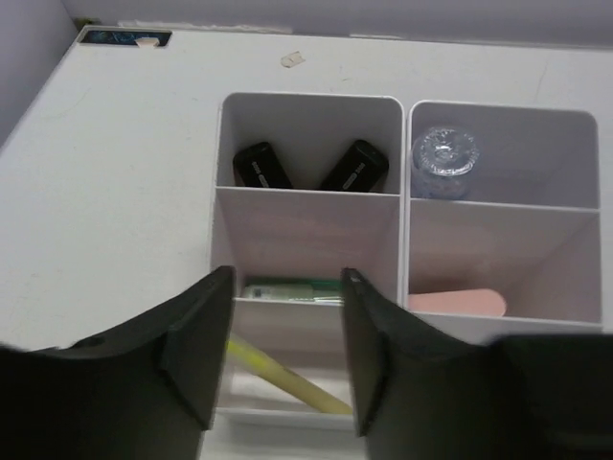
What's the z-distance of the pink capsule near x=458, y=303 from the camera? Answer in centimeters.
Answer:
23.2 centimeters
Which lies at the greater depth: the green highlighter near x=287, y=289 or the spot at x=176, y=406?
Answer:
The green highlighter near x=287, y=289
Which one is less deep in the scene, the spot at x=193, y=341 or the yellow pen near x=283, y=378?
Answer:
The spot at x=193, y=341
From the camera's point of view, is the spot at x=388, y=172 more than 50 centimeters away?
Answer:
No
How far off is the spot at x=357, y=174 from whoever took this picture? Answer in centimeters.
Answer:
22.2 centimeters
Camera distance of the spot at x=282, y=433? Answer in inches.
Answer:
9.1 inches
